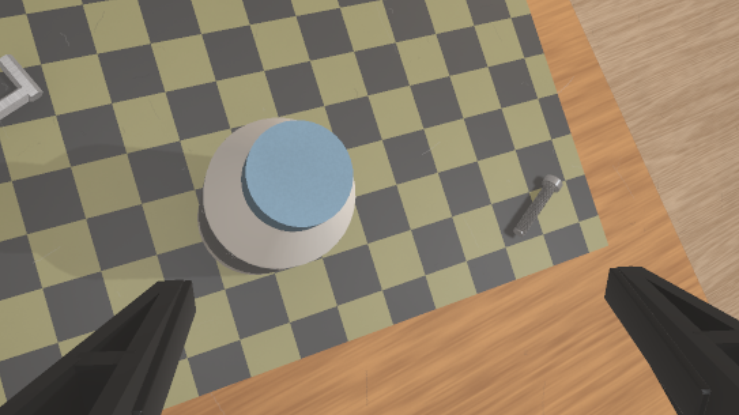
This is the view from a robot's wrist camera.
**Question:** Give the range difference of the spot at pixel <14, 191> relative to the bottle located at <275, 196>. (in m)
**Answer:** 0.076 meters

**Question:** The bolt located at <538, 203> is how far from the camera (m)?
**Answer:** 0.307 meters

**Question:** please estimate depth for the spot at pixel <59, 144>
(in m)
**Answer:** 0.255 meters

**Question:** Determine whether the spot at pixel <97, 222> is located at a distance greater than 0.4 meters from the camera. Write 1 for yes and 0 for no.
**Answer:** 0

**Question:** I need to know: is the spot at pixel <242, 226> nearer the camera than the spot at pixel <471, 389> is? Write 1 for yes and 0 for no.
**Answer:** 1

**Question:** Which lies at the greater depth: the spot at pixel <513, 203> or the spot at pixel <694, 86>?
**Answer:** the spot at pixel <694, 86>

